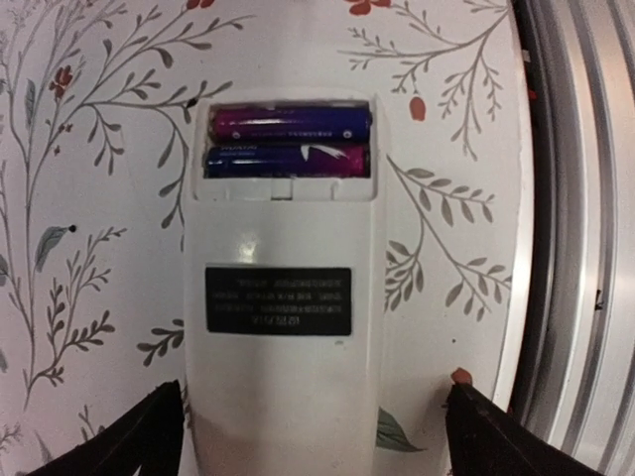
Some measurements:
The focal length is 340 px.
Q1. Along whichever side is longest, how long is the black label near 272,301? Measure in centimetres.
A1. Maybe 3.6 cm.

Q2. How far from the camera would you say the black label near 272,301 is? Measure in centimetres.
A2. Its depth is about 8.2 cm.

